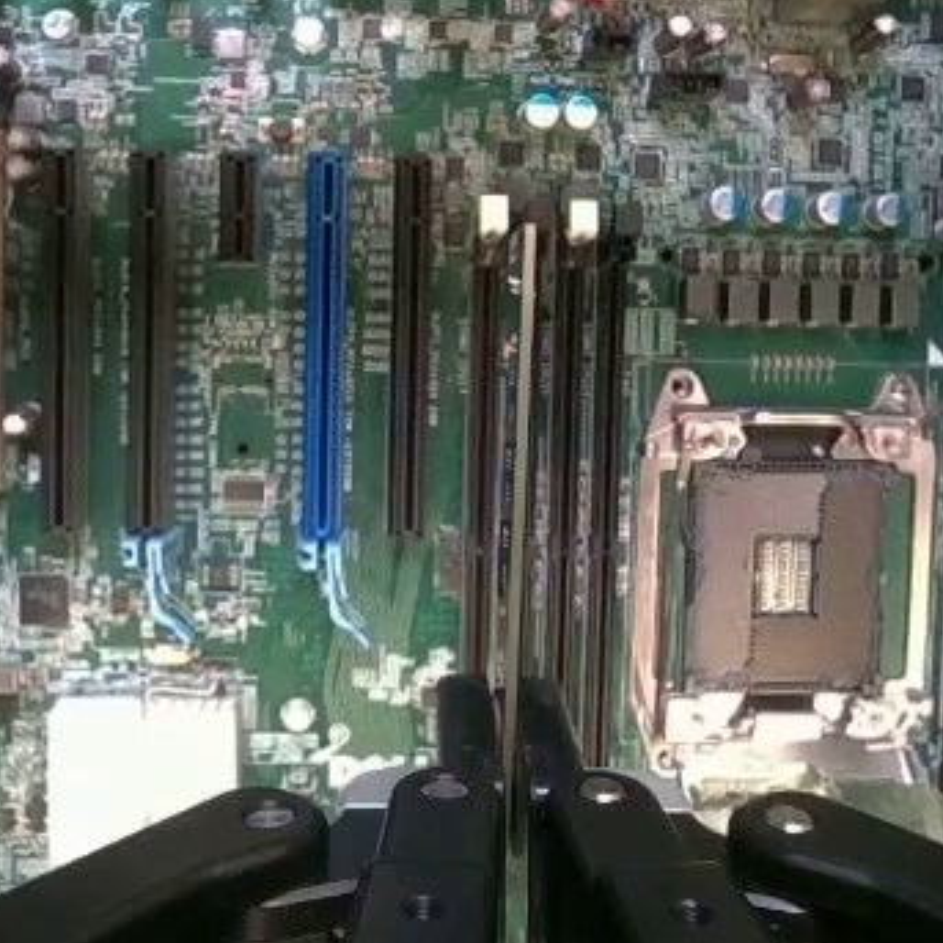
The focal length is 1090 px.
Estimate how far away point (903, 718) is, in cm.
27.3
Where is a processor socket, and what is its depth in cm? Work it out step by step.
Position in the image: (779, 562)
Opposite edges: (634, 564), (931, 571)
Apparent size = sqrt((931 - 634)^2 + (571 - 564)^2) = 297 px
True size ≈ 7.7 cm
Depth = focal length * true size / apparent size = 1090 * 7.7 / 297 = 28.3 cm
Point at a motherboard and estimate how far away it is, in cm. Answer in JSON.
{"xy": [224, 265], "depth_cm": 25.9}
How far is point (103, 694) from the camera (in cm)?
26.3
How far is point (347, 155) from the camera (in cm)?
26.0
